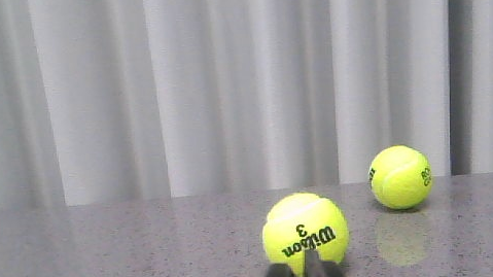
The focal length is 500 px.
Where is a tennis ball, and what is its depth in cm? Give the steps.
Pixel: (305, 220)
Edges: (264, 249), (343, 216)
Apparent span = sqrt((343 - 264)^2 + (249 - 216)^2) = 86 px
Real span: about 6.6 cm
Distance from the camera = focal length * real span / apparent span = 500 * 6.6 / 86 = 38.4 cm
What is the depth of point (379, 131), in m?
0.669
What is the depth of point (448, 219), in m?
0.497
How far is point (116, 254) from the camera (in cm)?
49.2
